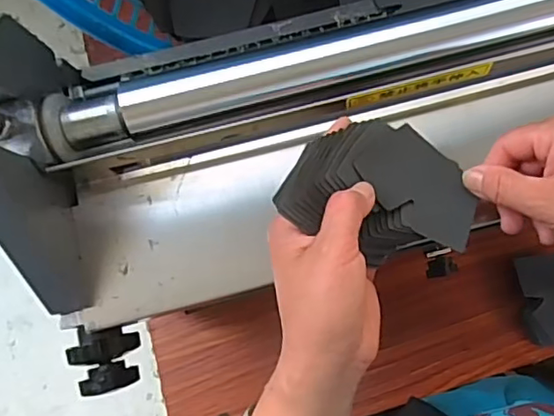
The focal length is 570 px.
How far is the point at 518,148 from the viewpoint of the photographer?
32.6 centimetres

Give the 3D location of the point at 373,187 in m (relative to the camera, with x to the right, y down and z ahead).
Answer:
(0.058, -0.012, 0.336)

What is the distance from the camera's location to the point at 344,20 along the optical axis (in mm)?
459

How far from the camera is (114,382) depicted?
42.2 cm

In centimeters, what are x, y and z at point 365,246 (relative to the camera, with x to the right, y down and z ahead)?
(5.6, 2.4, 35.4)

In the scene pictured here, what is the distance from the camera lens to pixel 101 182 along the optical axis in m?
0.422

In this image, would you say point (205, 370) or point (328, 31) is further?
point (205, 370)

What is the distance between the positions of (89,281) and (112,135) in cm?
10.0

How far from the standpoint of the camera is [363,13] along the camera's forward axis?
46.0cm

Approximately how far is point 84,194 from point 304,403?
0.721ft

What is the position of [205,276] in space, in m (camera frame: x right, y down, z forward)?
(-0.045, 0.045, 0.399)

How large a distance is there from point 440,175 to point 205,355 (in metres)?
0.339

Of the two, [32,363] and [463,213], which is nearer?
[463,213]

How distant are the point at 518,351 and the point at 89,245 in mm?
392

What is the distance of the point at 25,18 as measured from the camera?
67.1 centimetres

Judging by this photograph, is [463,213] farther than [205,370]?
No

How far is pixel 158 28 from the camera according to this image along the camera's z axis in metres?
0.554

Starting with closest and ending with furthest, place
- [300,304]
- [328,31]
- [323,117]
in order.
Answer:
[300,304] < [323,117] < [328,31]

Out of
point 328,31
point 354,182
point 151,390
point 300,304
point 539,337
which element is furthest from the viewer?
point 151,390

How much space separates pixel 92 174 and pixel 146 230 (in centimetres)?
5.5

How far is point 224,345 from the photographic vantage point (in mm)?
594

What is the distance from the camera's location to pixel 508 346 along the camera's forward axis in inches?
20.91

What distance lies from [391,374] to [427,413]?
0.123 meters
